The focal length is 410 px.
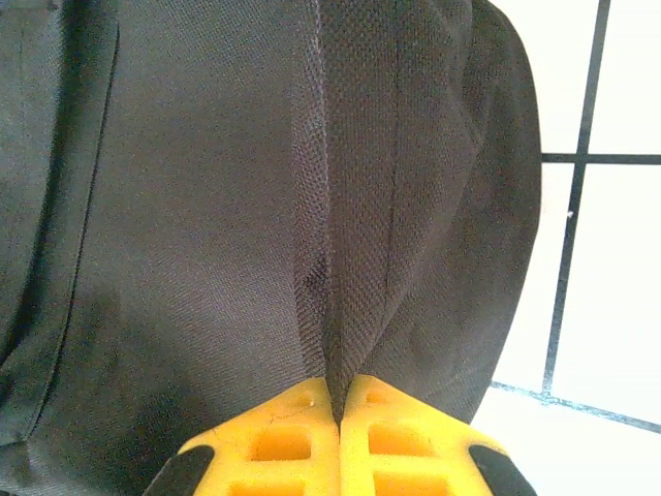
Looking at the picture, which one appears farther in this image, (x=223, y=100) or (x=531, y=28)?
(x=223, y=100)

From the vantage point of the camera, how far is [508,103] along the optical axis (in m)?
0.16

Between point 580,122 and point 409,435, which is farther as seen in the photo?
point 580,122

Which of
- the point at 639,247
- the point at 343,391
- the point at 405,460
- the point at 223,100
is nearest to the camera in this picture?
the point at 405,460

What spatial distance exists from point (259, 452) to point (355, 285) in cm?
3.6

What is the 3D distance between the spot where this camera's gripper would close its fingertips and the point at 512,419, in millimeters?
123

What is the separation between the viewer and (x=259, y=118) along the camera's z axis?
0.604 ft

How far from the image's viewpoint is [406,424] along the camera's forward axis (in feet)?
0.23

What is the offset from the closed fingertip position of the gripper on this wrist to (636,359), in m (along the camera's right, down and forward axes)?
(0.116, 0.007, 0.062)

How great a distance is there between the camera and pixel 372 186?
0.285ft

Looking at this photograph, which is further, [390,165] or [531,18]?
[531,18]

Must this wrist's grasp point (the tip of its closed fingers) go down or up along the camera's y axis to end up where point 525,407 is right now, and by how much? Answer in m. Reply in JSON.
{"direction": "down", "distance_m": 0.033}

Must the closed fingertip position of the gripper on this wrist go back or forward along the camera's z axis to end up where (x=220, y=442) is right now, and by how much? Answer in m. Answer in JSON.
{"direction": "back", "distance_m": 0.029}

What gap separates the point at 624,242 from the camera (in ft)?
0.51

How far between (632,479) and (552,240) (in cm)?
9.8

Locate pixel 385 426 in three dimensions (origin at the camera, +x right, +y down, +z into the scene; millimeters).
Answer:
(10, 30, 70)

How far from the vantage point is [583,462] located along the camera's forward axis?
0.546 ft

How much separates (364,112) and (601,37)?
13.0cm

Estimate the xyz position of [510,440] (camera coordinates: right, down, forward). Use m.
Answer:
(0.080, 0.084, 0.180)

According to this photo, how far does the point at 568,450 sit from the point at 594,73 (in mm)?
152

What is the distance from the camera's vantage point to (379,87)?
0.09 metres

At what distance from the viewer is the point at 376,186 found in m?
0.09

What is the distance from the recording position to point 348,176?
8.4 centimetres

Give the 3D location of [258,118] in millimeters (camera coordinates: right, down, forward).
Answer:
(-32, -61, 184)

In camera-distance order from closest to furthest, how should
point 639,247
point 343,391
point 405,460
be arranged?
point 405,460
point 343,391
point 639,247

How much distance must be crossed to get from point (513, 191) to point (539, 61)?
54 millimetres

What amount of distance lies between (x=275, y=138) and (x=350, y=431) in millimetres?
142
